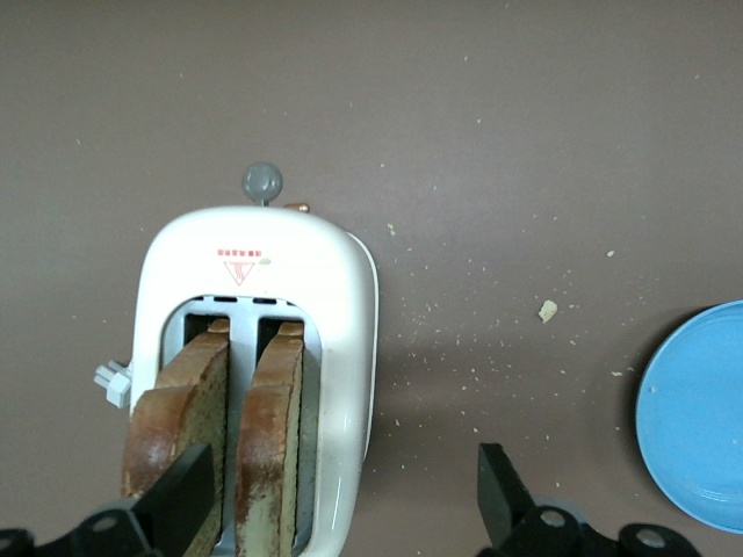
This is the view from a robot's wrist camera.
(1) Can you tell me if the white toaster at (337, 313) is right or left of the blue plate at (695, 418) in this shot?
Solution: left
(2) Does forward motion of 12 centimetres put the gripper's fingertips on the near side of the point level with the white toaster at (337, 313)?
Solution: nope
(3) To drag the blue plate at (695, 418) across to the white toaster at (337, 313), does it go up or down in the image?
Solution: up
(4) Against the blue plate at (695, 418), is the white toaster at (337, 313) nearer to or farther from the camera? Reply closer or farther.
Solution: closer
